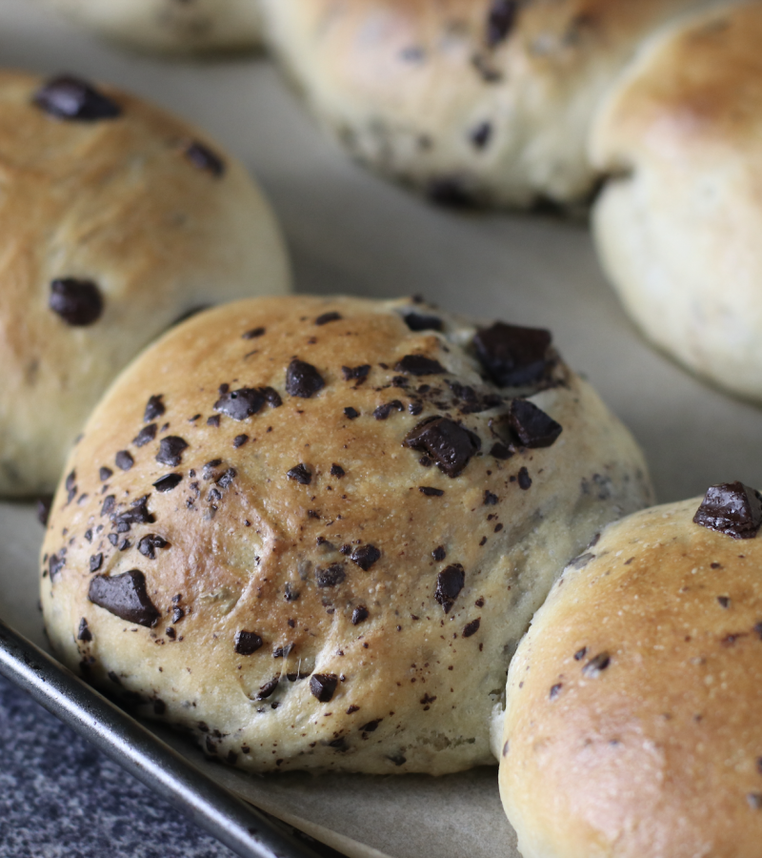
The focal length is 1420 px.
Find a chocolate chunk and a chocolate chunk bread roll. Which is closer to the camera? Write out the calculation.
Chocolate chunk: at (74, 100), depth ≈ 25.7 cm
Chocolate chunk bread roll: at (328, 526), depth ≈ 20.1 cm
Compare the depths: 20.1 < 25.7
Closer to the camera: chocolate chunk bread roll
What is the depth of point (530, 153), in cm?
28.6
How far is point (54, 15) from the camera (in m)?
0.336
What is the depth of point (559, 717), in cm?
18.8
